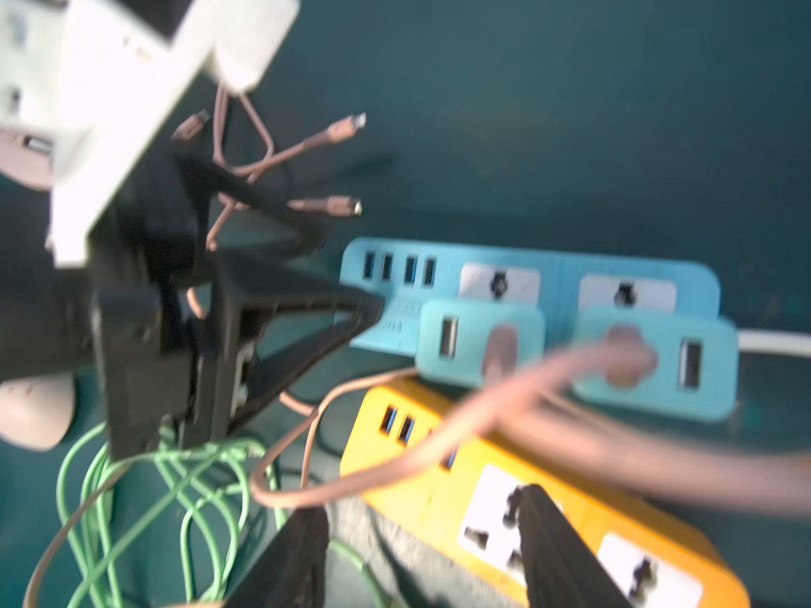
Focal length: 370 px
The hand-frame displacement from the fingertips to the orange strip at (727,596) is 11.0 centimetres right, 5.7 centimetres down and 1.3 centimetres forward.
